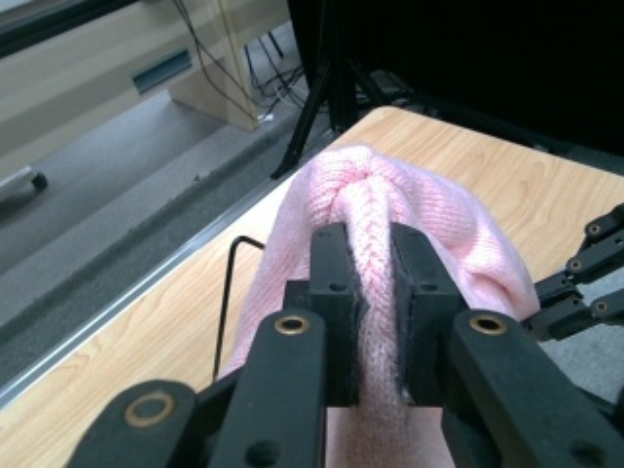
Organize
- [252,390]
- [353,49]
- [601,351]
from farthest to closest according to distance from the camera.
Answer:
[353,49], [601,351], [252,390]

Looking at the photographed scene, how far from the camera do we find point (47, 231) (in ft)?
4.763

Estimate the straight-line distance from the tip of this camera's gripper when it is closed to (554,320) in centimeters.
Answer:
16.8

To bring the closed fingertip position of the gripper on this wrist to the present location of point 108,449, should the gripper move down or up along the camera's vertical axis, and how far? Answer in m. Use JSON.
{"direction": "down", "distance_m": 0.018}

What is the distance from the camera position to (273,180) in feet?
4.843

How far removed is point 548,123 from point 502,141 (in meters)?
0.892

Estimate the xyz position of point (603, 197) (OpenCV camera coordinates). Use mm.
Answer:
(312, -39, 443)

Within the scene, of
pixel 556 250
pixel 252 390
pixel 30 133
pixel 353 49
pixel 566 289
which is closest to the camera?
pixel 252 390

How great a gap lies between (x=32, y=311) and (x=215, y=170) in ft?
2.358

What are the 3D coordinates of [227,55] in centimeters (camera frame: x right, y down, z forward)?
(-30.0, -63.3, 150.4)

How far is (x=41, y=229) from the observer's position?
146.1 centimetres

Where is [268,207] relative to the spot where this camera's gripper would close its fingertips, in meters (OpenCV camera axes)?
(-0.064, -0.039, 0.392)

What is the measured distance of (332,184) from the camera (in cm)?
11.8

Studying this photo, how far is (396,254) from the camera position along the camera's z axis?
9.2 cm

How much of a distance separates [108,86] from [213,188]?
44.4 centimetres

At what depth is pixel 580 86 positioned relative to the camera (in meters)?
1.114

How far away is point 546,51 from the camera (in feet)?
3.657

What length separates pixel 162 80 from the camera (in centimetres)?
136.2

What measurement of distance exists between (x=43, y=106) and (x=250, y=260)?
1013mm

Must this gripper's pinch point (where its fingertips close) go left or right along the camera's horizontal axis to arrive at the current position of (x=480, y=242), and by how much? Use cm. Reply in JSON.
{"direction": "right", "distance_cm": 4.8}

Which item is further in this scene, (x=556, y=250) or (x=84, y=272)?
(x=84, y=272)

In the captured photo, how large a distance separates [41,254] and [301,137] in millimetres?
929

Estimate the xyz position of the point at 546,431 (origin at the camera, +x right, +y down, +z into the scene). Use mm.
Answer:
(28, 23, 49)

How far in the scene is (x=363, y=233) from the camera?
98 mm

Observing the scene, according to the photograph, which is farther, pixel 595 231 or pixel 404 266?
pixel 595 231

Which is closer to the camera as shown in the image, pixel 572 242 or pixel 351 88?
pixel 572 242

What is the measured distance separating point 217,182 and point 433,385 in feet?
4.886
